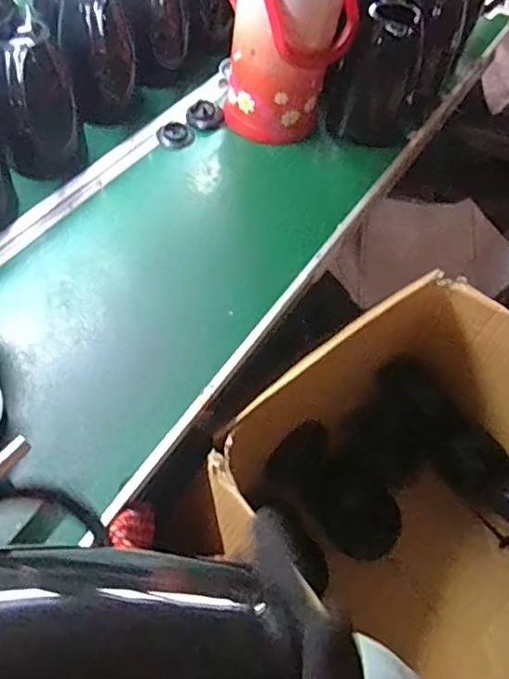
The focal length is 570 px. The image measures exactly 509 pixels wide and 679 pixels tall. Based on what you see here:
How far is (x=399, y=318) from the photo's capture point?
88.4 centimetres

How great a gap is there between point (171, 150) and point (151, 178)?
0.225ft

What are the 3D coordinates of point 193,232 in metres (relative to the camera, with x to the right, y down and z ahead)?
(-0.094, -0.164, 0.846)

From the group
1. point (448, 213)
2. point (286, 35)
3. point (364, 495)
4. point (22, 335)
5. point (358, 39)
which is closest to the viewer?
point (22, 335)

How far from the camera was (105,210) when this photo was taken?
78.3 cm

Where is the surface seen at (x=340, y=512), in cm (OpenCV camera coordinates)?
(12.9, 26.1, 91.3)

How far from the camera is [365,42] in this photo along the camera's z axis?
2.717 feet

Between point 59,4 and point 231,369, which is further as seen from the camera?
point 59,4

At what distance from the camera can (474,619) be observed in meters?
0.899

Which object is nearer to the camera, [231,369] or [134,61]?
[231,369]

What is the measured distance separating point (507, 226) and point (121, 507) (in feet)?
5.043

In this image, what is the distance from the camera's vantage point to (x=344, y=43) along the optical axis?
79.9 cm

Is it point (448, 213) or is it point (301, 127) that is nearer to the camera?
point (301, 127)

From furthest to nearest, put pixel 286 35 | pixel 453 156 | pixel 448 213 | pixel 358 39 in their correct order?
pixel 453 156, pixel 448 213, pixel 358 39, pixel 286 35

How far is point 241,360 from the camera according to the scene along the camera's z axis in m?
0.677

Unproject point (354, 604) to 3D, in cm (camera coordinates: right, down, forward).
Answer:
(14.2, 37.9, 87.6)

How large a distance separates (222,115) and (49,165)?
29.4cm

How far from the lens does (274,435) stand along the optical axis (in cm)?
91.2

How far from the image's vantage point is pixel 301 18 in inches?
28.85

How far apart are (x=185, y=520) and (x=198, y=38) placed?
80.7 centimetres

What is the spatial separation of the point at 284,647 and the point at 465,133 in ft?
4.628

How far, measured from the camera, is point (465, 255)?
126.4cm

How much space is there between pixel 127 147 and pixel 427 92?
51.4cm
